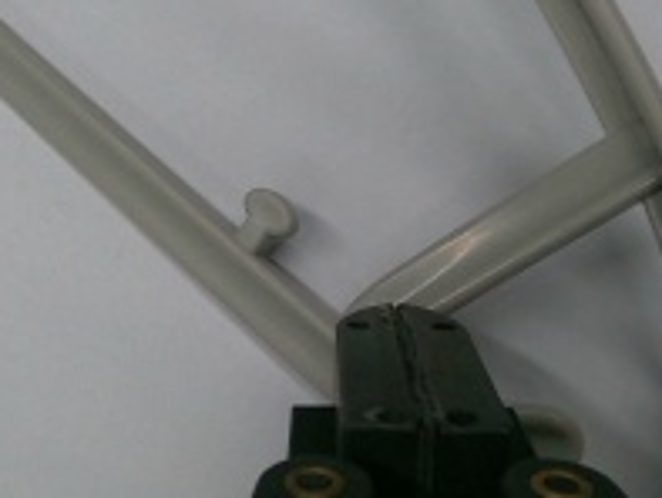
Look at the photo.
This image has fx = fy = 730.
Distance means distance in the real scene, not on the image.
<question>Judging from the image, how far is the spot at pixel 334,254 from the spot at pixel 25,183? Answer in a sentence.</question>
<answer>The 3D distance between the spot at pixel 334,254 and the spot at pixel 25,183 comes to 6.2 centimeters.</answer>
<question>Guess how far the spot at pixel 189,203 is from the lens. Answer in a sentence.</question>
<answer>The spot at pixel 189,203 appears at a camera distance of 13.2 centimeters.</answer>
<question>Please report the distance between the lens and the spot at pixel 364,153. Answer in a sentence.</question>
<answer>The camera is separated from the spot at pixel 364,153 by 13.4 centimeters.</answer>
